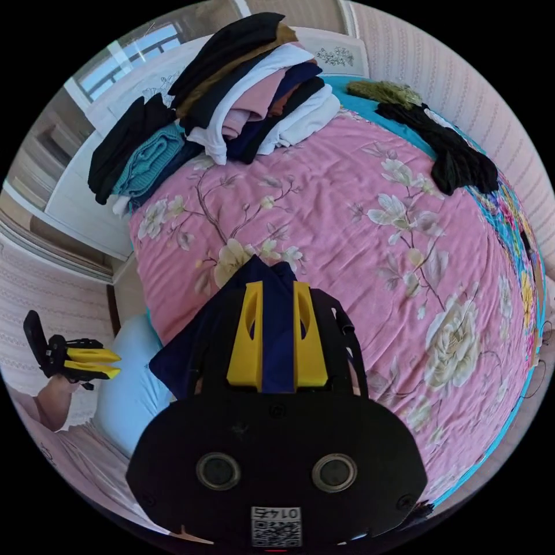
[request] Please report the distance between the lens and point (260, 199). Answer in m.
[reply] 0.272 m.
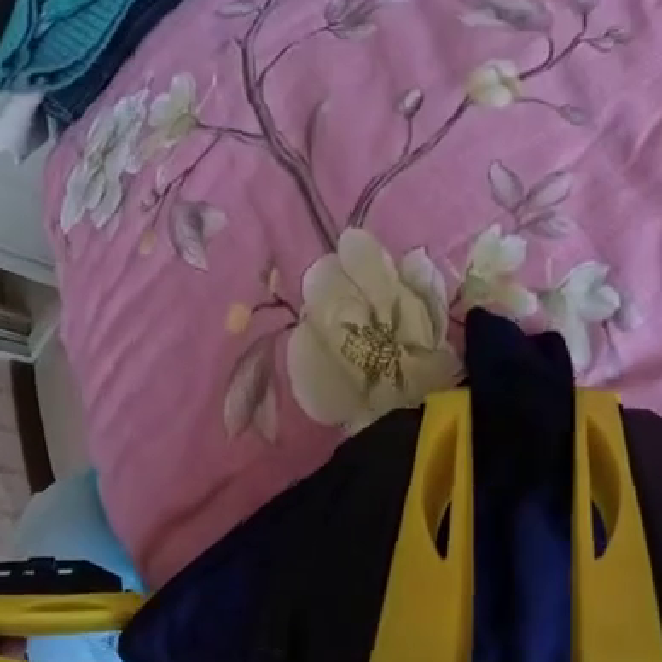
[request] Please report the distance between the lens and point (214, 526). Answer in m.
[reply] 0.232 m.
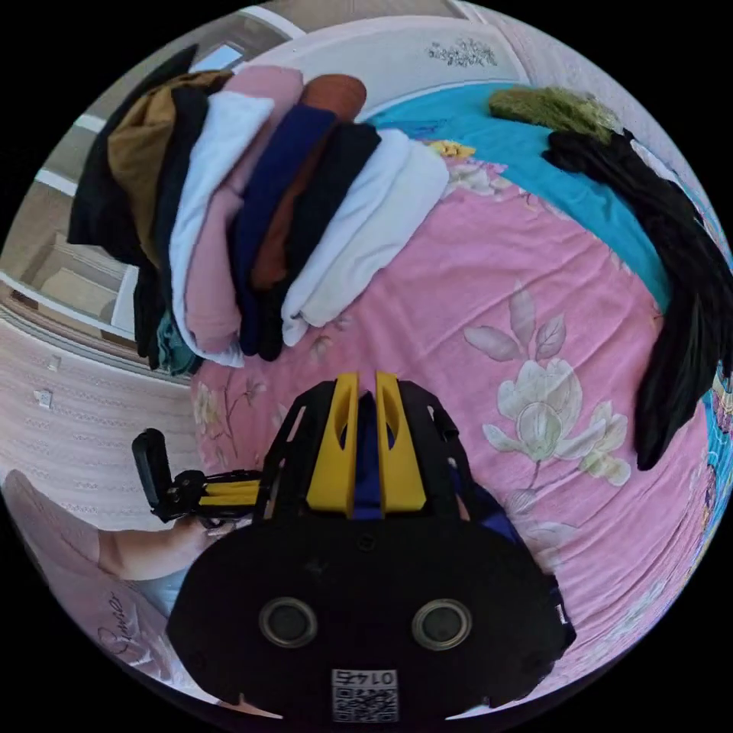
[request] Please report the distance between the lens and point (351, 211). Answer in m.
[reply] 0.189 m.
